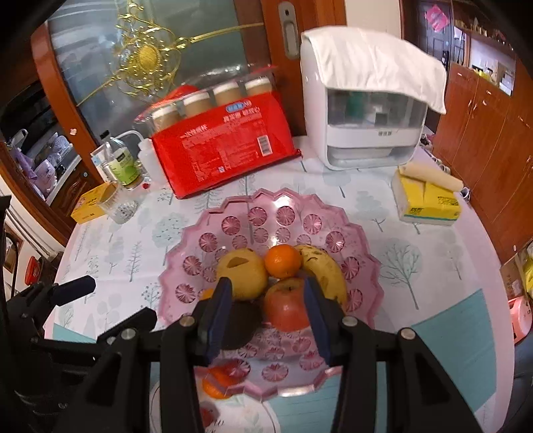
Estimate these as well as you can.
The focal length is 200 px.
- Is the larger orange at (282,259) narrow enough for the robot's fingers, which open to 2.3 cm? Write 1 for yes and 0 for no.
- 0
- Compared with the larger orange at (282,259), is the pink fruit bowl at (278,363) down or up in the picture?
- down
